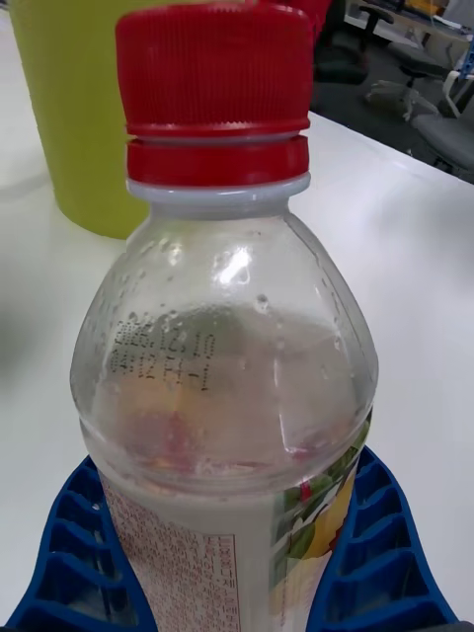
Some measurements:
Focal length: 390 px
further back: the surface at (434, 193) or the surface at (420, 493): surface at (434, 193)
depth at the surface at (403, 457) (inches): 11.8
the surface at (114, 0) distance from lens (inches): 9.4
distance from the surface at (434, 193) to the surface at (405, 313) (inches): 12.8
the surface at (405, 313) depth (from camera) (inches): 16.2
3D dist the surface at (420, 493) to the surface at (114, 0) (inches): 15.4
